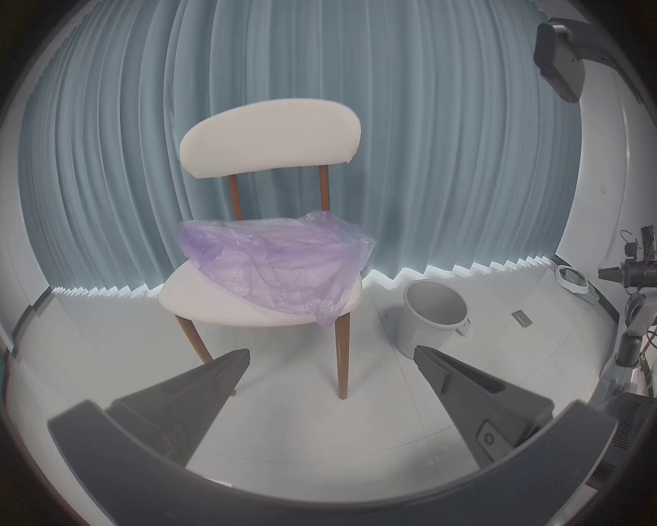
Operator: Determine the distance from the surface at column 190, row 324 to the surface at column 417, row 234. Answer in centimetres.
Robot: 104.0 centimetres
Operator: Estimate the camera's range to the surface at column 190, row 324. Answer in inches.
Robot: 11.8 inches
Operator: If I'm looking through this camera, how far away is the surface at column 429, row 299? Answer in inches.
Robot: 25.0 inches
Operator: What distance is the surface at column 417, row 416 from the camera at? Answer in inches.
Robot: 15.7 inches
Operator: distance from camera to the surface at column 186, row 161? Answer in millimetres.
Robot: 344 millimetres
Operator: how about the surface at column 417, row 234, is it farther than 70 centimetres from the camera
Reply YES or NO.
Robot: YES
